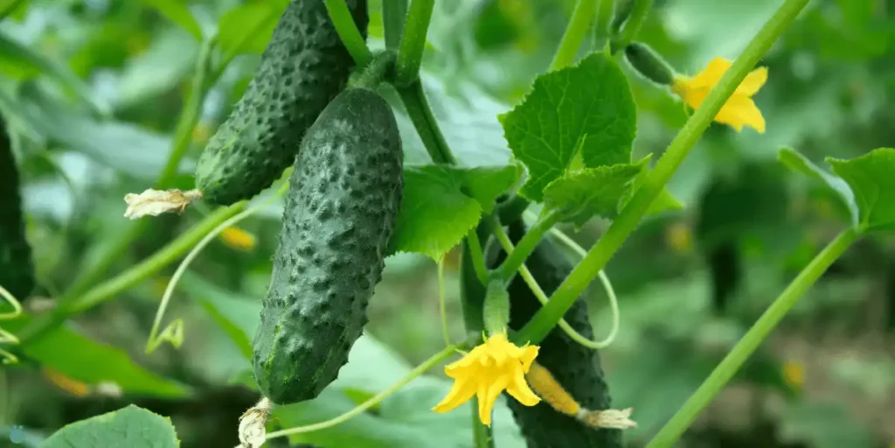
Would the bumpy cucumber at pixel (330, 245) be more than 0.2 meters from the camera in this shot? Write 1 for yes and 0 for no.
1
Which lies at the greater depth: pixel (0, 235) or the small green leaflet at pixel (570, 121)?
pixel (0, 235)
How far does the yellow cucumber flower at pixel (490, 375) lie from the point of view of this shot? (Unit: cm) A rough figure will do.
approx. 43 centimeters
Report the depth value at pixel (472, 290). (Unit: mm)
approx. 495 millimeters
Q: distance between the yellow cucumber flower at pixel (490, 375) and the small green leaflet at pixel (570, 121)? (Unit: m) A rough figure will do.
approx. 0.09 meters
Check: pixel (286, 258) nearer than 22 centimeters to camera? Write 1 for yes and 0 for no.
0
